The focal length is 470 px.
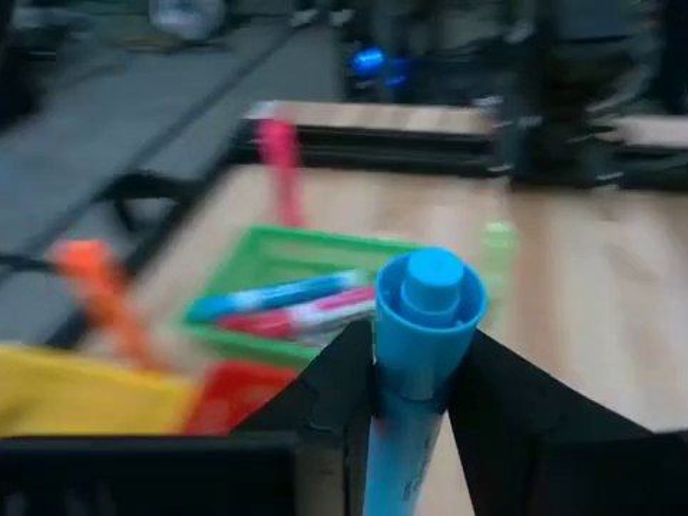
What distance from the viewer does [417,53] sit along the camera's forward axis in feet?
8.071

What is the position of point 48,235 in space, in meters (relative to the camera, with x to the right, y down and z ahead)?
(-1.249, -0.094, 2.016)

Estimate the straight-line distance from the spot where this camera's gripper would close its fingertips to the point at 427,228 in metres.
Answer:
0.348

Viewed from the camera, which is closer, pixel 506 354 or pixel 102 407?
pixel 506 354

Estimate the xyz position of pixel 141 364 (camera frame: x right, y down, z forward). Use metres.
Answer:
(-0.136, 0.072, 0.318)

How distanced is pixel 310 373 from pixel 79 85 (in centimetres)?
403.2

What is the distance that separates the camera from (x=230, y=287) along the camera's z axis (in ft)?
1.123

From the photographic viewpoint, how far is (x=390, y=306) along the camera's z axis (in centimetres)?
8.3

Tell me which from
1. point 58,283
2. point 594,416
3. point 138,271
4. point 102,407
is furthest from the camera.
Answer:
point 58,283

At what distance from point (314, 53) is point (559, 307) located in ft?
11.603

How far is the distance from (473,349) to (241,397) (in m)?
0.218

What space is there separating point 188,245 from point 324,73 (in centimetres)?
298.8

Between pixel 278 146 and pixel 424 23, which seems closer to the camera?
pixel 278 146

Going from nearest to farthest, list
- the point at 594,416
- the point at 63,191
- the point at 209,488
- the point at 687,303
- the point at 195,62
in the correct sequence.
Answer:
1. the point at 209,488
2. the point at 594,416
3. the point at 687,303
4. the point at 63,191
5. the point at 195,62

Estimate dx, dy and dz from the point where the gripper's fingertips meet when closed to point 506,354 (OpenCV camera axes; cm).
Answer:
(1.4, -0.2, -2.5)

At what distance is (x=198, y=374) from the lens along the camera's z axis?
0.338m

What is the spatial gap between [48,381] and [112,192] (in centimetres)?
24.4

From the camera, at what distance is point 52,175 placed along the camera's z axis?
2.418 meters

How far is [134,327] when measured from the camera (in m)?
0.301

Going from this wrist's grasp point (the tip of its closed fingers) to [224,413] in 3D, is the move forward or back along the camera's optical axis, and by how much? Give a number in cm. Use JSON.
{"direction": "forward", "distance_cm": 16.3}

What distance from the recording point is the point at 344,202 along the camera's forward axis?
19.36 inches

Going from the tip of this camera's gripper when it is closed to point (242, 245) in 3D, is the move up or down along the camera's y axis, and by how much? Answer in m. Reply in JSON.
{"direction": "up", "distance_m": 0.029}

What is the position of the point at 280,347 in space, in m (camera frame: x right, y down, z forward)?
(-0.037, 0.053, 0.275)

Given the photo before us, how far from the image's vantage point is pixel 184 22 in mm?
3593

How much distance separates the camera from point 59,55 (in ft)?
12.529

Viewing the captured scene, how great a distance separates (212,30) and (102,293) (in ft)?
13.093

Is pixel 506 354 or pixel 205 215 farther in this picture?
pixel 205 215
